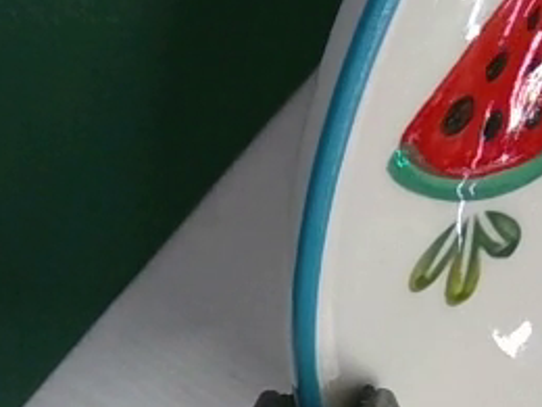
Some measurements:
Please report the distance between the lens and the surface at (42, 19). (Unit: cm) -> roughly 13.9 cm
What's the camera depth reading for the surface at (357, 132)? (Unit: cm) -> roughly 12.4 cm
Of the surface at (42, 289) and the surface at (455, 36), which is a longer way from the camera? -> the surface at (42, 289)
